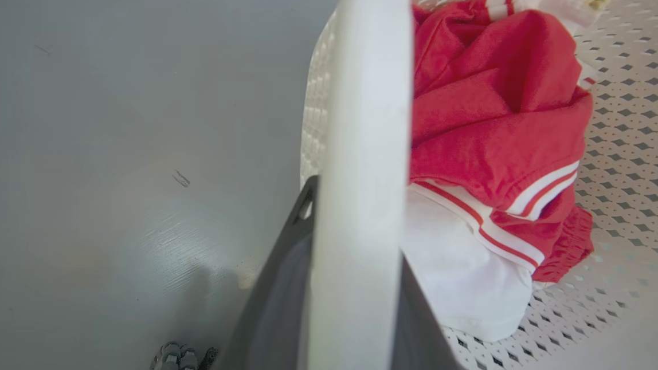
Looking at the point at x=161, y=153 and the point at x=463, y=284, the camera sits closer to the point at x=463, y=284.
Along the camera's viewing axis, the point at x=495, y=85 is 14.9 cm out.
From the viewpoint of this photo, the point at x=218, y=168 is 35.2 cm away.
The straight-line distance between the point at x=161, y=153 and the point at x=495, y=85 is 33.9 cm.
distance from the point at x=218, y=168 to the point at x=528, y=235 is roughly 32.2 cm
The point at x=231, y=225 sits 37.8 cm from the camera.
